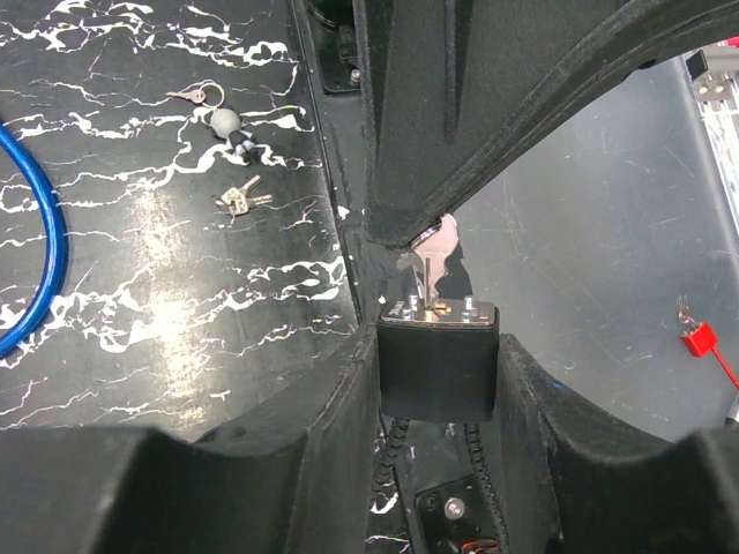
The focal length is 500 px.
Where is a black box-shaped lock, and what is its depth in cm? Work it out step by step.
Pixel: (438, 341)
Endpoints: (438, 301), (438, 421)
Apparent size = 421 - 301 = 120 px
Actual size: about 3.4 cm
Distance from the camera = focal length * actual size / apparent size = 500 * 3.4 / 120 = 14.2 cm
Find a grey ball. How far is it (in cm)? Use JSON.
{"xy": [224, 121], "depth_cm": 46.6}
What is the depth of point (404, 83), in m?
0.121
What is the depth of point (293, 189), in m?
0.488
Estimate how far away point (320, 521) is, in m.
0.072
